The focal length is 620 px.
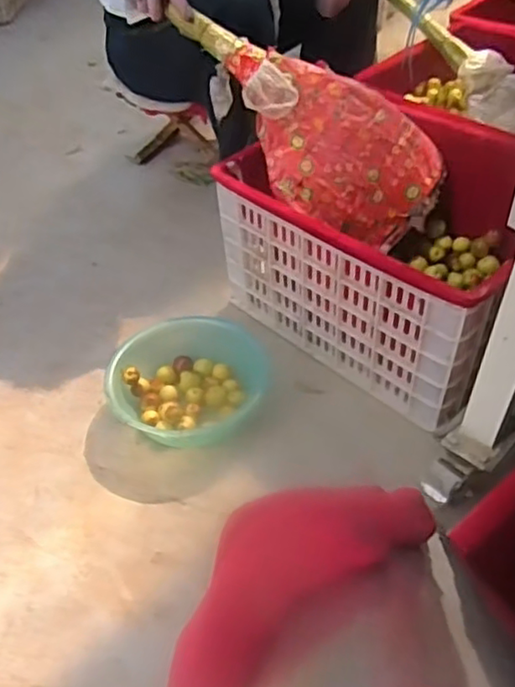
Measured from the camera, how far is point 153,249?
1.447 metres

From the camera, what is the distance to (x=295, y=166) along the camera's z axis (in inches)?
43.41

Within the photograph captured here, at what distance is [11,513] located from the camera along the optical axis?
0.954 metres

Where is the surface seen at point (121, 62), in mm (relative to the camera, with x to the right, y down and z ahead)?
(-319, -646, 1496)

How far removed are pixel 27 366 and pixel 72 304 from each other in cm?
17.3

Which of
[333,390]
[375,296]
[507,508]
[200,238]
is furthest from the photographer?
[200,238]

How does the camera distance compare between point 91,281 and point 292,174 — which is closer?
point 292,174

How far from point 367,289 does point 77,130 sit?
125.4 centimetres

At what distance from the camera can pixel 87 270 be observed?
4.578 feet

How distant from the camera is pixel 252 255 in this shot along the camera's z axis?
3.833ft

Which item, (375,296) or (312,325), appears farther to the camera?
(312,325)

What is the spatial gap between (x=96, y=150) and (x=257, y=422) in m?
1.084

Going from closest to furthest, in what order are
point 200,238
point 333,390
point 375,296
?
1. point 375,296
2. point 333,390
3. point 200,238

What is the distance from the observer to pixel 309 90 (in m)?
1.098

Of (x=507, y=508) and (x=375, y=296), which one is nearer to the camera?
(x=507, y=508)

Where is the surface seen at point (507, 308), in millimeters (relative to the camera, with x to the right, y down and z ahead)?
(275, -36, 722)

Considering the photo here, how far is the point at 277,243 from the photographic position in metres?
1.090

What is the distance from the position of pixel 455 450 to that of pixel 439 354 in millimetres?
145

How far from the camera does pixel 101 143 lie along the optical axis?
5.957ft

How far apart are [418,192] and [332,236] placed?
262 millimetres

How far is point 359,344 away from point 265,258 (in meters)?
0.231

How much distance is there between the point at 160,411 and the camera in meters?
1.055

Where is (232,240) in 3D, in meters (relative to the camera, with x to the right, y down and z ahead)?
(-0.048, -0.189, 1.188)
